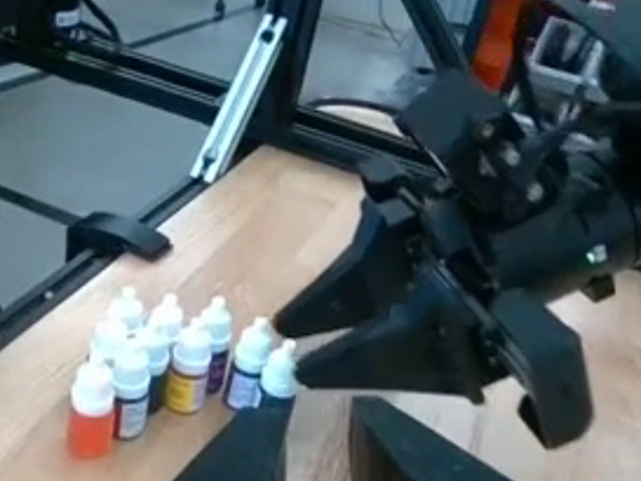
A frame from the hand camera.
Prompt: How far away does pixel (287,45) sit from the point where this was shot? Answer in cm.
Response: 63.3 centimeters

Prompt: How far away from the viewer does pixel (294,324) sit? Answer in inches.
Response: 14.1 inches

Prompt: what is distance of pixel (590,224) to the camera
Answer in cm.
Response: 32.2 centimeters

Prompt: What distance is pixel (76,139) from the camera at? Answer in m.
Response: 2.560 meters

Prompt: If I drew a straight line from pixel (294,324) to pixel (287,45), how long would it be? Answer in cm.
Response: 33.8 centimeters

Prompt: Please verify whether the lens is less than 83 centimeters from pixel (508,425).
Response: Yes

